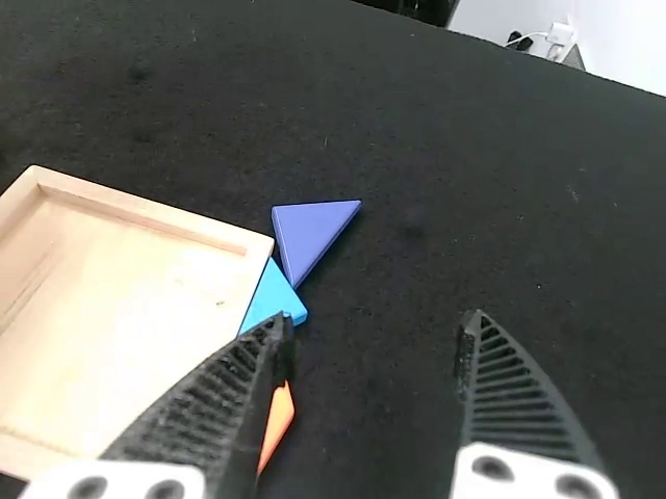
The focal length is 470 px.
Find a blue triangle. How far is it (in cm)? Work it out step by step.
Location: (273, 301)
Edges: (254, 295), (306, 317)
Span in the image = √((306 - 254)² + (317 - 295)²) = 56 px
True span ≈ 2.4 cm
Distance = focal length × true span / span in the image = 470 × 2.4 / 56 = 20.1 cm
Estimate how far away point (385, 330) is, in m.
0.206
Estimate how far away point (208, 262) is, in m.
0.210
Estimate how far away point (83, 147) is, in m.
0.240
